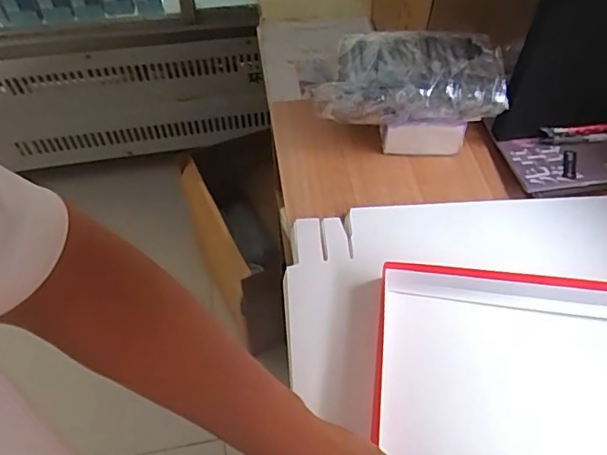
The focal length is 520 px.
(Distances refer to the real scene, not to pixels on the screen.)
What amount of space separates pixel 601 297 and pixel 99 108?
4.377ft

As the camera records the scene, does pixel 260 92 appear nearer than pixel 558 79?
No

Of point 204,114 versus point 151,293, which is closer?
point 151,293

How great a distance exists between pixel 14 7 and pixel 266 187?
0.941 m

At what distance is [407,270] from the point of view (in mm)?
519

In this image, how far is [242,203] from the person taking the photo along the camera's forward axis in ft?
4.466

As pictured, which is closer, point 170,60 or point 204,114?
point 170,60

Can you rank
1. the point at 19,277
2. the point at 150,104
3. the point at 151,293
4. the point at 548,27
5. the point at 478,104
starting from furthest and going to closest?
the point at 150,104
the point at 478,104
the point at 548,27
the point at 151,293
the point at 19,277

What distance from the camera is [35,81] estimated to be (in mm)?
1332

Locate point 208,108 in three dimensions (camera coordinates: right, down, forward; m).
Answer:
(-0.271, -0.341, 1.503)

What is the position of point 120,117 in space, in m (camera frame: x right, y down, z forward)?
(-0.511, -0.308, 1.480)

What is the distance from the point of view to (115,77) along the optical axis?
136.7 centimetres

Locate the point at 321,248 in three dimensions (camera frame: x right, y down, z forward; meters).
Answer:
(0.020, 0.023, 0.563)

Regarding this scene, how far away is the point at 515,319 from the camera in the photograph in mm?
512

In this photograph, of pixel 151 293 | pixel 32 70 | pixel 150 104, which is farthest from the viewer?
pixel 150 104

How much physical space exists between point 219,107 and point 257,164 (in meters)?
0.306

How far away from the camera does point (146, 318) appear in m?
0.315

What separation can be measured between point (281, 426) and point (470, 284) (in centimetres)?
25.9

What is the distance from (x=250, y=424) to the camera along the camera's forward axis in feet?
1.121

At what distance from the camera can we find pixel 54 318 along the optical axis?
30.9 cm

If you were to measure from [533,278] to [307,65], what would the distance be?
0.536 m

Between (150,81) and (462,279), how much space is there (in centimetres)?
114.6

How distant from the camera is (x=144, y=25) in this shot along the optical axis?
1.287 metres
